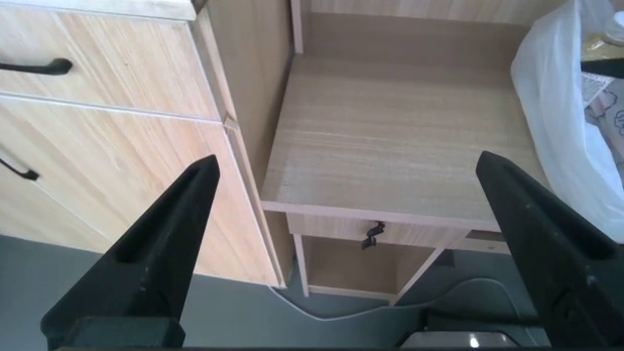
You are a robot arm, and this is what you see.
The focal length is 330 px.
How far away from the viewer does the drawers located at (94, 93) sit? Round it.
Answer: 15 in
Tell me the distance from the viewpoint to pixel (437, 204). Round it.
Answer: 18 in
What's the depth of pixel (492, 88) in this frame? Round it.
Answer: 23 in
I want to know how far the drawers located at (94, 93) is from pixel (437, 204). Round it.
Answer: 17 in
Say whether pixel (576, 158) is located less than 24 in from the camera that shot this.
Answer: Yes
